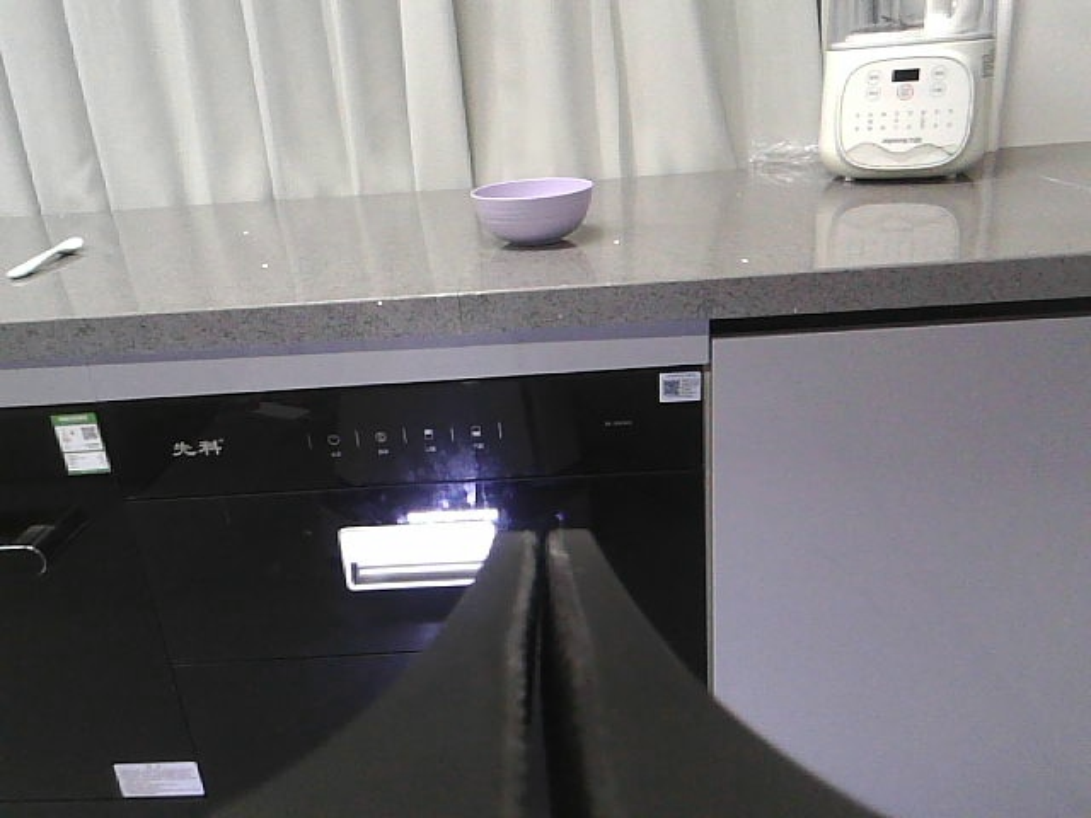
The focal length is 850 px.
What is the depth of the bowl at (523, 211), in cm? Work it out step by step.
Actual size ≈ 11.1 cm
Edge pixels: (478, 211), (585, 211)
Size in the image = 585 - 478 = 107 px
Distance = focal length * actual size / size in the image = 850 * 11.1 / 107 = 88.2 cm
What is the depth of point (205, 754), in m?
0.99
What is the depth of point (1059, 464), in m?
0.80
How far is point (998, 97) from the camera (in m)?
1.24
